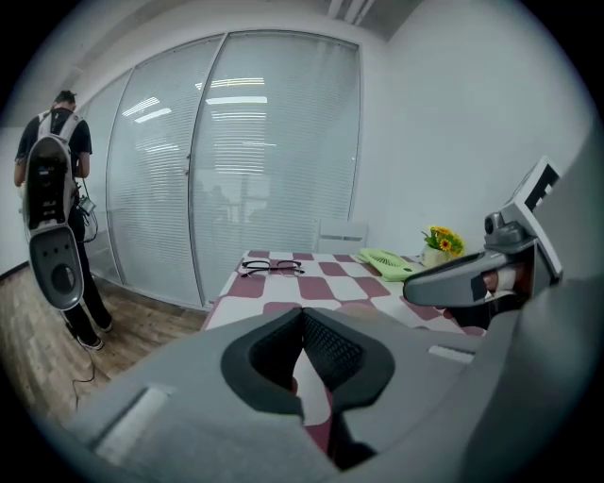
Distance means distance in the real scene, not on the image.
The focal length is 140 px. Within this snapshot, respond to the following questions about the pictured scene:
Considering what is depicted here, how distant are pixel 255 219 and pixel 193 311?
99.4 cm

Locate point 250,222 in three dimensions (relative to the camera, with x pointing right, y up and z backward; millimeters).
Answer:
(-326, 118, -872)

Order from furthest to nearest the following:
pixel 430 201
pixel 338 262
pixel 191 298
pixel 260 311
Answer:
pixel 191 298, pixel 430 201, pixel 338 262, pixel 260 311

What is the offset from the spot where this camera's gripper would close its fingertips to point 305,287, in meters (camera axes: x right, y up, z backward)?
(-0.001, -0.041, -0.168)

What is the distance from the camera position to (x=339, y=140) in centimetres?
78.2

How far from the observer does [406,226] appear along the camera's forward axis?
2.313 feet

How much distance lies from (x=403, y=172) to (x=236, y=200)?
3.471 feet

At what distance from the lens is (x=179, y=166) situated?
2.304ft

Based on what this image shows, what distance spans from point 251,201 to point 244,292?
0.72m

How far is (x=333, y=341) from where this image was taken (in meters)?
0.07

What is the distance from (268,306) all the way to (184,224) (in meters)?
0.98

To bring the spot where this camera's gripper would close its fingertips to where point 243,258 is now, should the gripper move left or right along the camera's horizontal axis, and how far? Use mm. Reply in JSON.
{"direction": "left", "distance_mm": 166}

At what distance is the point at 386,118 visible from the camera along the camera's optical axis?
0.73 m

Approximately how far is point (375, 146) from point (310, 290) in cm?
101.1

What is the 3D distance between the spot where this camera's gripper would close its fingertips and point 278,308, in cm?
12.3

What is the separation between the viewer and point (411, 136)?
622 mm

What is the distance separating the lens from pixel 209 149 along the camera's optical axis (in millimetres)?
715

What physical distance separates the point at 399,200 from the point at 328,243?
0.52m

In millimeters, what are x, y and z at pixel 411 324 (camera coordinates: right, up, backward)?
(181, -140, -181)

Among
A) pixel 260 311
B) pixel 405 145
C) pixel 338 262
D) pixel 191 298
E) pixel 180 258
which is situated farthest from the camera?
pixel 191 298

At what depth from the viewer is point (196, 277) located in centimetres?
93.0

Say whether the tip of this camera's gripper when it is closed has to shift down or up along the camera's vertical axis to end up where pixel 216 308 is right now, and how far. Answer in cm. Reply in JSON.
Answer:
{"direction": "down", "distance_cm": 5.1}

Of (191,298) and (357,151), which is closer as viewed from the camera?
(357,151)

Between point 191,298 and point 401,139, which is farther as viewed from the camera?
point 191,298

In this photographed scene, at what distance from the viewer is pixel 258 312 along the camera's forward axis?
19.7cm

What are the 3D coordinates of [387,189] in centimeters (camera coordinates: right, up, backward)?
(59.3, 35.8, -86.8)

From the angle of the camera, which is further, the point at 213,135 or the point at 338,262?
the point at 213,135
